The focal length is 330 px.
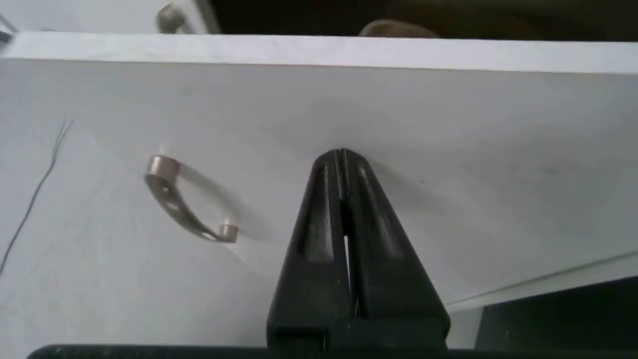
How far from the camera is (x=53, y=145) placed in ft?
3.672

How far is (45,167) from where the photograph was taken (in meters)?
1.085

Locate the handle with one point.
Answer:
(176, 203)

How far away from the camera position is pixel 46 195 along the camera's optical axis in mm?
1037

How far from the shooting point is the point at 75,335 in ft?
2.884

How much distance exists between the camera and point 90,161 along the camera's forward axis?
3.517 ft

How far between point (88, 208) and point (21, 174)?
31.4 cm

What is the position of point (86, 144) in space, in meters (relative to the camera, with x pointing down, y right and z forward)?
(-0.120, -0.782, 1.108)

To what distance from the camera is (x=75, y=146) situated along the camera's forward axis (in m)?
1.106

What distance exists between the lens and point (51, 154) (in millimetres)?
1106

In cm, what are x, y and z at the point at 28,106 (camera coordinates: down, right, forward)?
(-27.1, -106.4, 120.6)

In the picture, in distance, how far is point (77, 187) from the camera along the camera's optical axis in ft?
3.399
